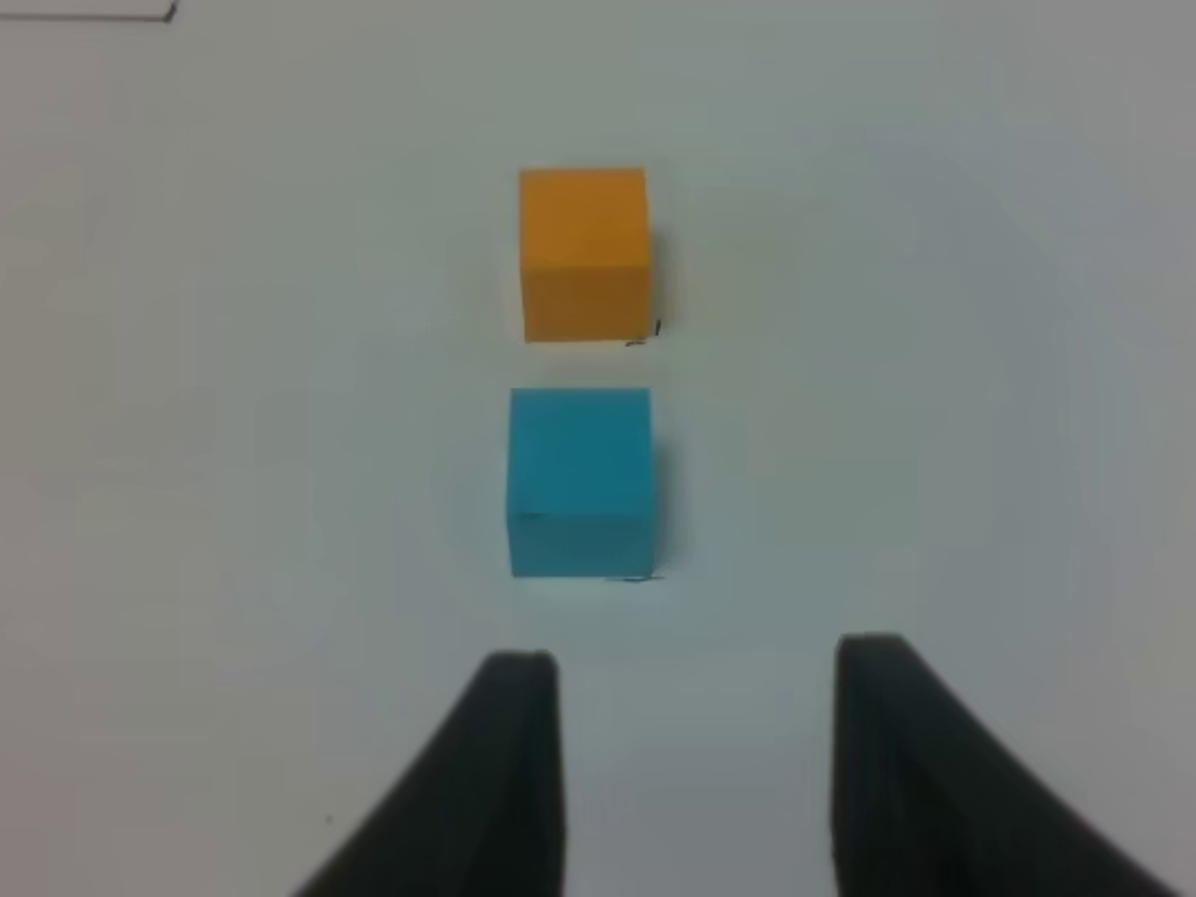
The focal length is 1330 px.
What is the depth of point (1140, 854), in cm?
35.4
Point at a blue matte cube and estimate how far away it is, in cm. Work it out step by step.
Pixel: (580, 507)
Endpoints: (581, 391), (581, 575)
Span in pixels = 575 - 391 = 184 px
Actual span ≈ 5.4 cm
Distance from the camera = focal length * actual span / span in pixels = 1330 * 5.4 / 184 = 39.0 cm
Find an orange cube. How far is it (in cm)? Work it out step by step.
Pixel: (584, 233)
Endpoints: (585, 169), (585, 338)
Span in pixels = 338 - 169 = 169 px
Actual span ≈ 5.5 cm
Distance from the camera = focal length * actual span / span in pixels = 1330 * 5.5 / 169 = 43.3 cm
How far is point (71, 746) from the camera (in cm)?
36.1
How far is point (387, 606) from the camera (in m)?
0.386
